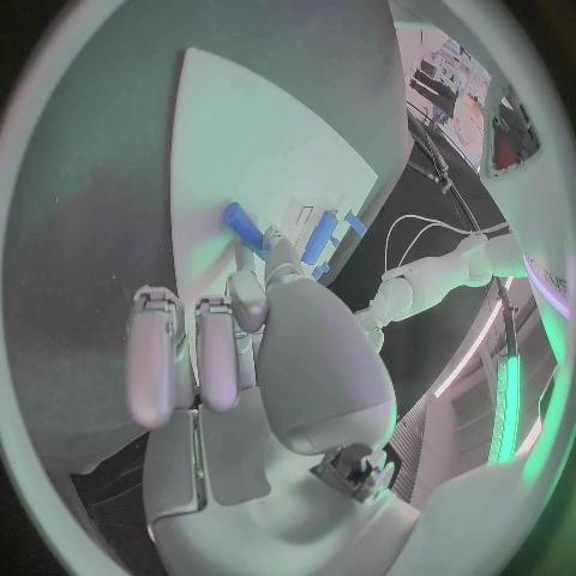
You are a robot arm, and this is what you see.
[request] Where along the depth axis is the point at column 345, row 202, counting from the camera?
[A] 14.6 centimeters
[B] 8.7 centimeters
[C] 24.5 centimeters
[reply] C
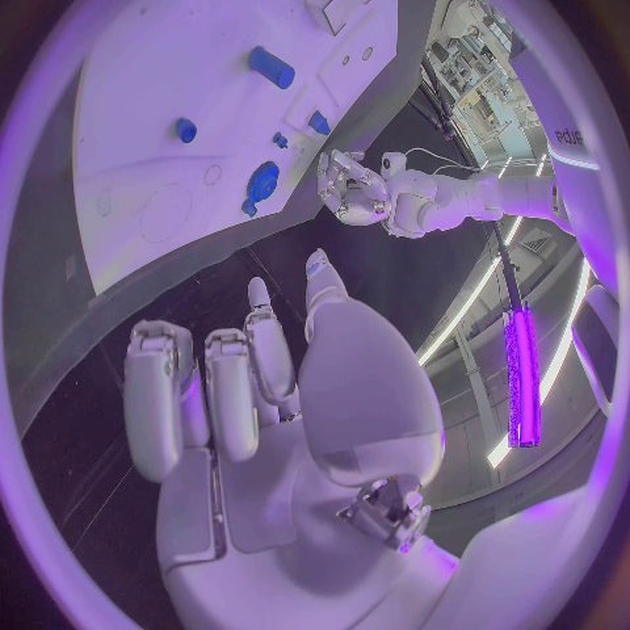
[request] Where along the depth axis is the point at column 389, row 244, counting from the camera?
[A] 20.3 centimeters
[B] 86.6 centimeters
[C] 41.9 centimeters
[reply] B
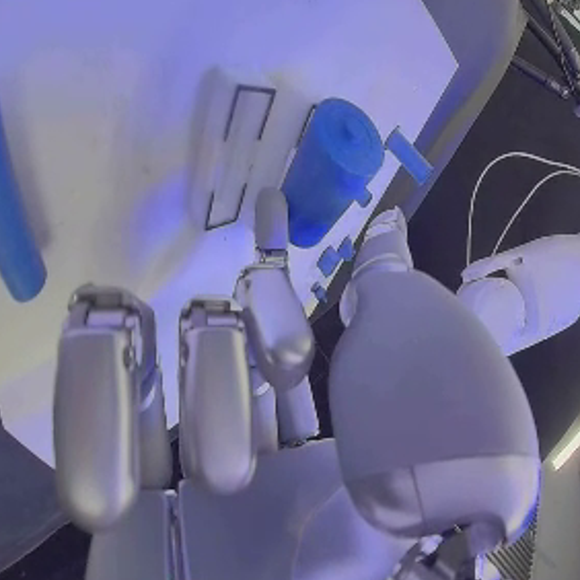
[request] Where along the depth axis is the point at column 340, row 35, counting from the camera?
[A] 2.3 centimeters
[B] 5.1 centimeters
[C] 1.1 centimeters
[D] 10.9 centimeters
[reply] D
